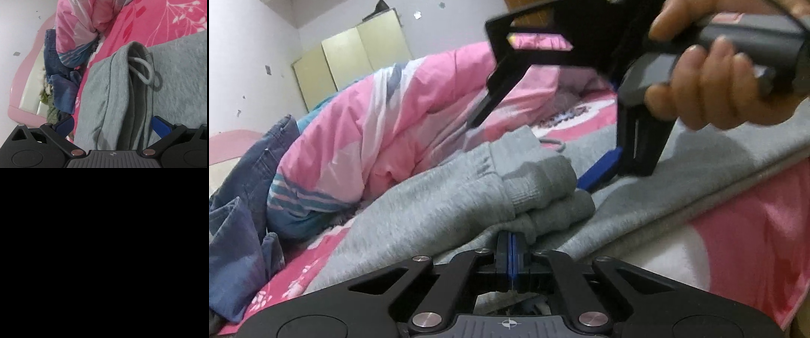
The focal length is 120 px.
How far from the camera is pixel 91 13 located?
43.3cm

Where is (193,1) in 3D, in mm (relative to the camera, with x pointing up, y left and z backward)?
(134, -139, -122)

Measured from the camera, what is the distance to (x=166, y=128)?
0.284ft

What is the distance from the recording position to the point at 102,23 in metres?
0.476

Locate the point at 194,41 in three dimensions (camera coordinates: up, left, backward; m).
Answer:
(0.044, -0.090, -0.093)

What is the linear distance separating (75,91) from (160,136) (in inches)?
21.53

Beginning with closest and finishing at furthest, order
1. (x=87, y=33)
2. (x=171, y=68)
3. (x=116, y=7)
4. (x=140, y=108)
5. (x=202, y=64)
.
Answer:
(x=202, y=64)
(x=171, y=68)
(x=140, y=108)
(x=116, y=7)
(x=87, y=33)

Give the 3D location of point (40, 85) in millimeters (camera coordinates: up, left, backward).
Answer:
(-9, 585, -1032)

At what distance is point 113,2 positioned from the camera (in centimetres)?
41.1

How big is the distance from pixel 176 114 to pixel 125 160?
8.5 cm

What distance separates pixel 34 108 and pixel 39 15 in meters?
1.225

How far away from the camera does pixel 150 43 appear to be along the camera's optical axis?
20.3 centimetres

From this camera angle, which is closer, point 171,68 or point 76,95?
point 171,68

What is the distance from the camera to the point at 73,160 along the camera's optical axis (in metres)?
0.051

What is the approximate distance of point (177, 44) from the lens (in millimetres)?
115

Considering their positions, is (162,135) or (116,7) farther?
(116,7)

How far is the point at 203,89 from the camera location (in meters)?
0.084

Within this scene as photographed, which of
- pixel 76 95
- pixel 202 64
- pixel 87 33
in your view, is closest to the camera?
pixel 202 64

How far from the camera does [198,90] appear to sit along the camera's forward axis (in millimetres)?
89

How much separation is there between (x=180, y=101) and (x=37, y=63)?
125.2cm

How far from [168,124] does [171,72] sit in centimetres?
6.1

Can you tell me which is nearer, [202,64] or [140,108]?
[202,64]

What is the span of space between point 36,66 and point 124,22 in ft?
3.317
